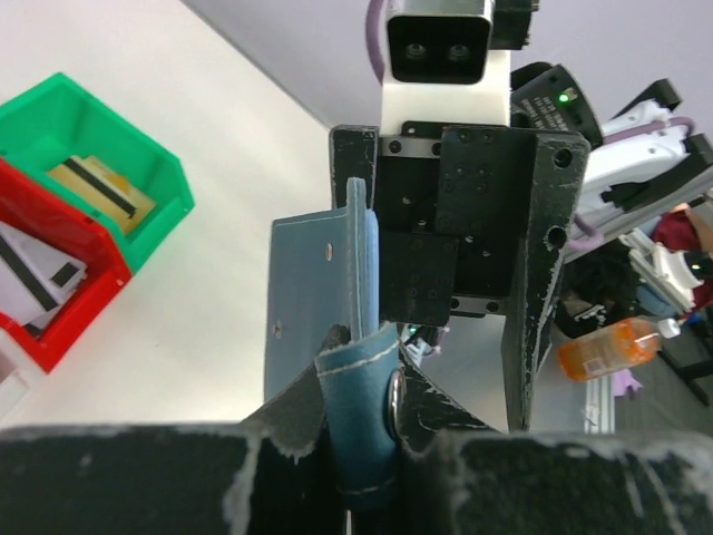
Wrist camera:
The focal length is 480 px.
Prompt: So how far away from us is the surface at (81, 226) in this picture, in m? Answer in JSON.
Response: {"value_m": 0.444}

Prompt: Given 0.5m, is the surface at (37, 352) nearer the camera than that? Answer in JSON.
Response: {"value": true}

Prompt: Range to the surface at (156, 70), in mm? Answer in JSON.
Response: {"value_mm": 666}

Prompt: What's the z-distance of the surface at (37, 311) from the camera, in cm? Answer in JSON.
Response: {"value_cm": 43.4}

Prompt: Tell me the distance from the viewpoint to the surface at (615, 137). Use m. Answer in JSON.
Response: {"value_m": 0.406}

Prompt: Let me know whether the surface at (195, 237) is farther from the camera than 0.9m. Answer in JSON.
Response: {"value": false}

